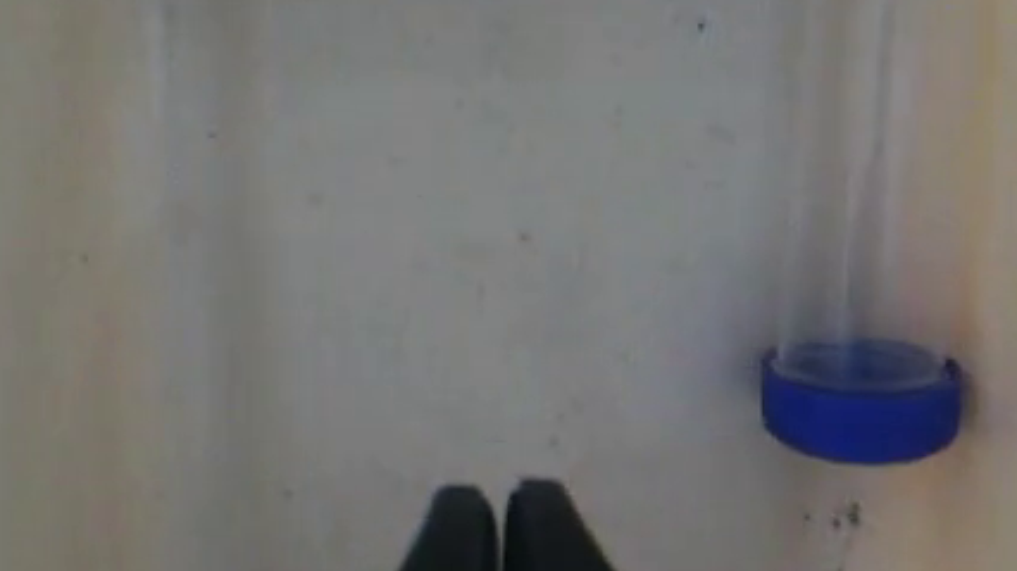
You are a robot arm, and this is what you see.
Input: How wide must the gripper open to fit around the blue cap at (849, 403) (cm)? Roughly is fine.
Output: ~3 centimetres.
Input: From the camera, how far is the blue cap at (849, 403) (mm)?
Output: ~202 millimetres.
